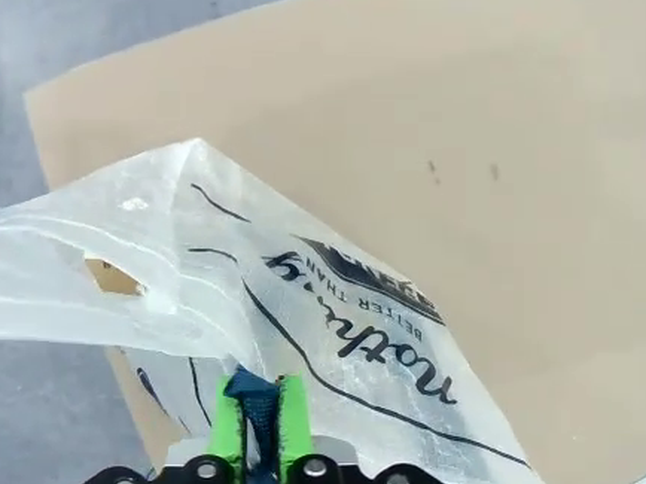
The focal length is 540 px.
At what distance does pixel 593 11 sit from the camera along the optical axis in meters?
0.46

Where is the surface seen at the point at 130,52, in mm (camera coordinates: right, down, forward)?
(-158, -160, 414)

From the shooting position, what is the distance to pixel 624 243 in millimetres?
490

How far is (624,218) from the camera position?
48.7 centimetres

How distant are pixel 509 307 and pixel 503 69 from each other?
0.21 meters

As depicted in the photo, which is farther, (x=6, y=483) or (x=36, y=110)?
(x=6, y=483)

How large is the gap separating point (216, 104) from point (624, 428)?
544mm

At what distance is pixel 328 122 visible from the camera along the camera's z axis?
1.444ft

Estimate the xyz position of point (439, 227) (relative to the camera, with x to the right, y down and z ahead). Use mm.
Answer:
(102, -13, 462)

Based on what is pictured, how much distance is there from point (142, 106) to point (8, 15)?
1.15 m

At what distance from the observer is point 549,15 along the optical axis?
0.45 meters

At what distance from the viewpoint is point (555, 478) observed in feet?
1.69

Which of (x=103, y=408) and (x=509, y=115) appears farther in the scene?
(x=103, y=408)

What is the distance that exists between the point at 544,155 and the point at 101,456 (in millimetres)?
1457

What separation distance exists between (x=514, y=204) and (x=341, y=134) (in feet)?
0.55

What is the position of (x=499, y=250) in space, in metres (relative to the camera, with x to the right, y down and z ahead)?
(0.160, 0.007, 0.472)

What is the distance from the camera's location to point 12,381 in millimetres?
1354

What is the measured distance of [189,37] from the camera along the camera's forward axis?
417 millimetres

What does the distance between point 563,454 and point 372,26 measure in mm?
468

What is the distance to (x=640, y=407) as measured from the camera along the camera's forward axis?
1.711ft

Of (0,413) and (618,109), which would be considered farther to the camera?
(0,413)
